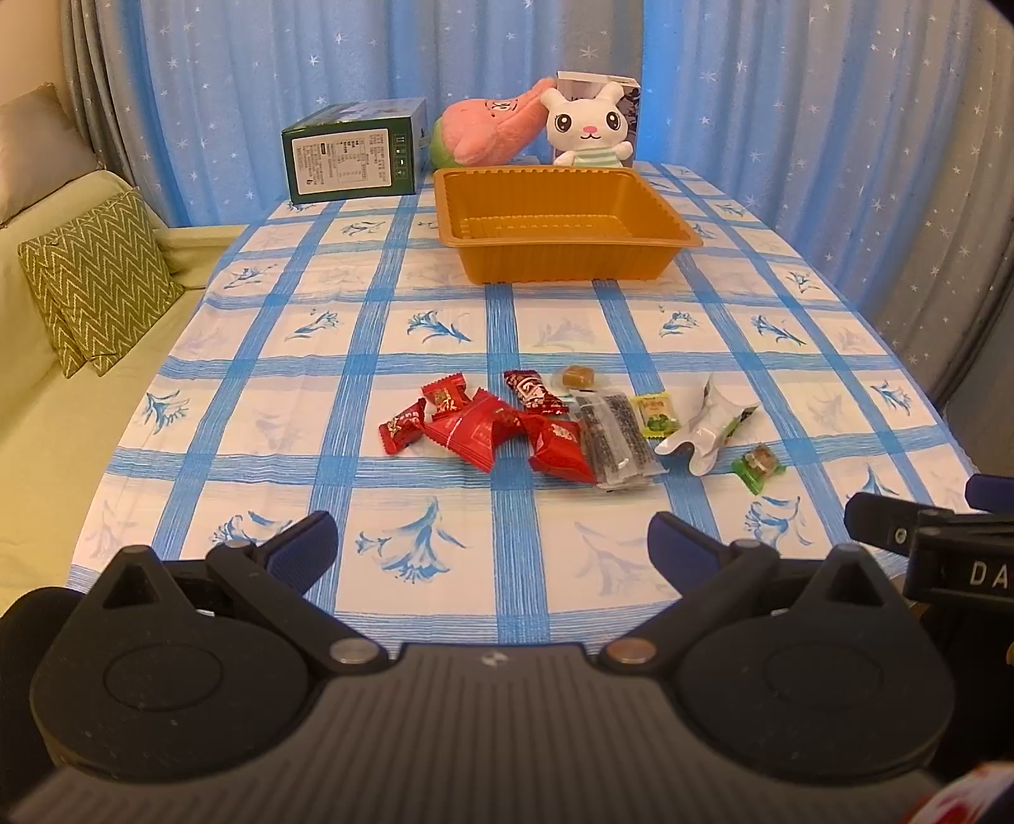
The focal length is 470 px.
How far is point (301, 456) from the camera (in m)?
0.32
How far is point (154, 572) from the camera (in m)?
0.07
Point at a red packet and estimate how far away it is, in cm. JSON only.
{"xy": [403, 430], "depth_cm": 31.8}
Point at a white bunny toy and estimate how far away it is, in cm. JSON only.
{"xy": [586, 130], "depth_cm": 59.6}
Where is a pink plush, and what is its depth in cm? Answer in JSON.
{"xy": [480, 132], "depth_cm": 65.2}
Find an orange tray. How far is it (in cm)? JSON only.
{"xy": [519, 224], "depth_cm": 57.6}
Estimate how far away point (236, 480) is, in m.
0.30
